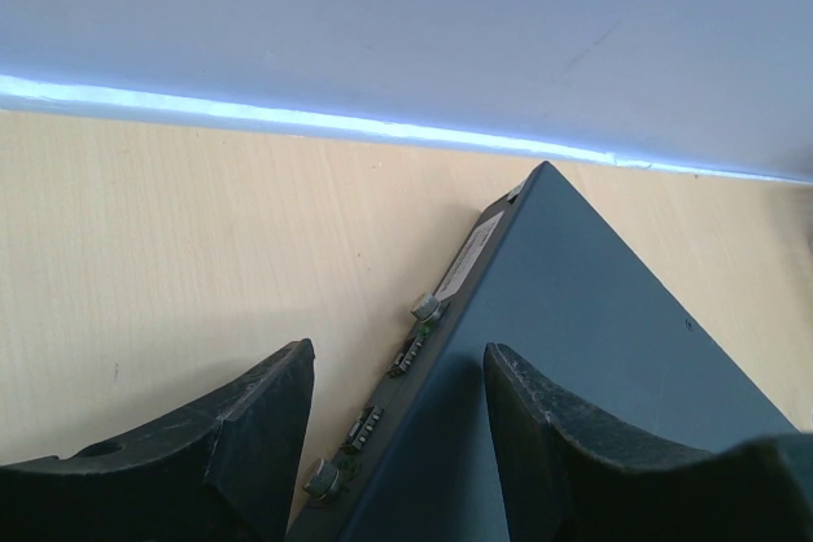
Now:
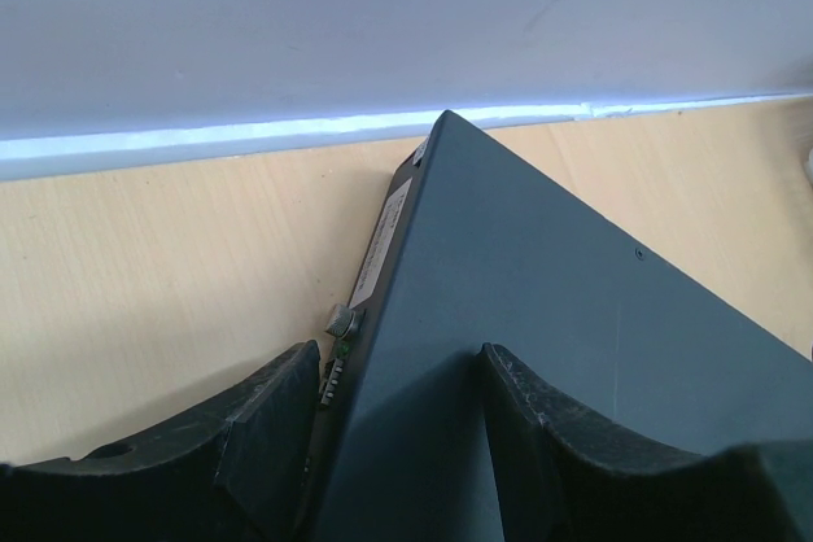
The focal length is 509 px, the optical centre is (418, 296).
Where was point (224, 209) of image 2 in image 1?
[286, 178]
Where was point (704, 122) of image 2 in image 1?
[718, 189]
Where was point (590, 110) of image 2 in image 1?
[614, 160]
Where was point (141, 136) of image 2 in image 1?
[224, 105]
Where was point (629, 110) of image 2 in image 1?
[649, 166]
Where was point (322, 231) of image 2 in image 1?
[367, 213]
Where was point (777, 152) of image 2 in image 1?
[785, 229]
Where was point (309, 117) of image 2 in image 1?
[367, 117]
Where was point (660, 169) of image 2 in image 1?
[675, 222]
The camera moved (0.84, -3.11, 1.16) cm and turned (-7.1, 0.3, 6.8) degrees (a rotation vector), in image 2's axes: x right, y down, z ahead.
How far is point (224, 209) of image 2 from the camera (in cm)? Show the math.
Same point in image 1: (286, 178)
Lens distortion: small
With the camera's turn undone = (286, 178) rotated by (7.1, -0.3, -6.8) degrees = (261, 127)
Parallax in y = 127 − 209 = -82 px
Pixels from centre = 127 − 296 = -169 px
Depth = (focal length × move down − pixels from centre × move ahead) / parallax = (509 × (-3.11) − (-169) × 1.16) / (-82) = (-1582.99 − (-196.04)) / (-82) = -1386.95 / (-82) = 16.9 cm
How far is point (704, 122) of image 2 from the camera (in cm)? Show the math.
Same point in image 1: (718, 189)
Lens distortion: small
With the camera's turn undone = (718, 189) rotated by (7.1, -0.3, -6.8) degrees = (707, 85)
Parallax in y = 85 − 122 = -37 px
Pixels from centre = 85 − 296 = -211 px
Depth = (focal length × move down − pixels from centre × move ahead) / parallax = (509 × (-3.11) − (-211) × 1.16) / (-37) = (-1582.99 − (-244.76)) / (-37) = -1338.23 / (-37) = 36.2 cm
